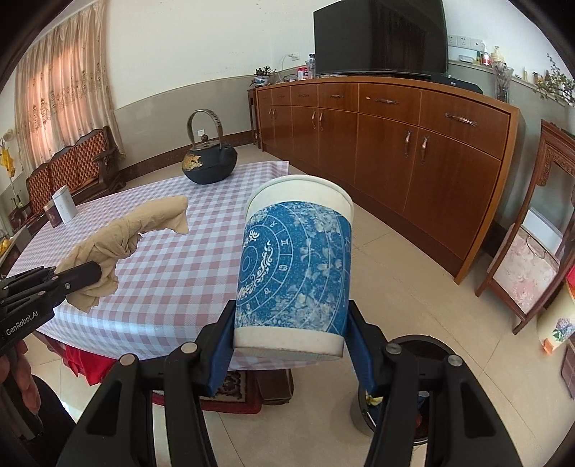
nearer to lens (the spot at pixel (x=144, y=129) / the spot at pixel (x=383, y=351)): the spot at pixel (x=383, y=351)
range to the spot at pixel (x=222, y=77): 2.03 m
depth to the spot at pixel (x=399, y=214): 1.00 m
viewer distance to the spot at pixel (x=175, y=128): 2.17 m
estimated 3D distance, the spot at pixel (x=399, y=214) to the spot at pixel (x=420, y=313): 0.52 m
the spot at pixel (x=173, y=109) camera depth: 2.00 m
